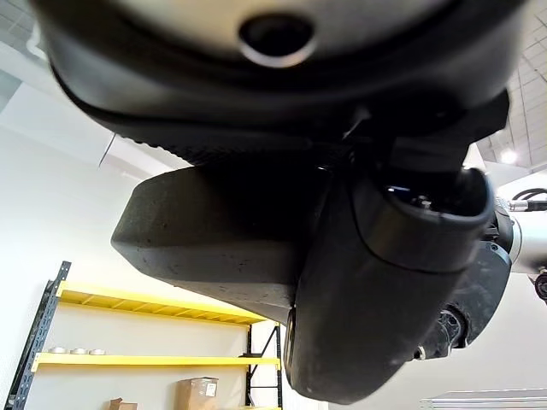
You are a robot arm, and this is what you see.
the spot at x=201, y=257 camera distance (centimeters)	8.6
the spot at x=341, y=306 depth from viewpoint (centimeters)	6.8
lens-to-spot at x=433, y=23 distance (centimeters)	4.6
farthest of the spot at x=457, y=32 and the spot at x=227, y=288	spot at x=227, y=288
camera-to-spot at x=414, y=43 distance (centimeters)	4.9
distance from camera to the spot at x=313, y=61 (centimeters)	5.2
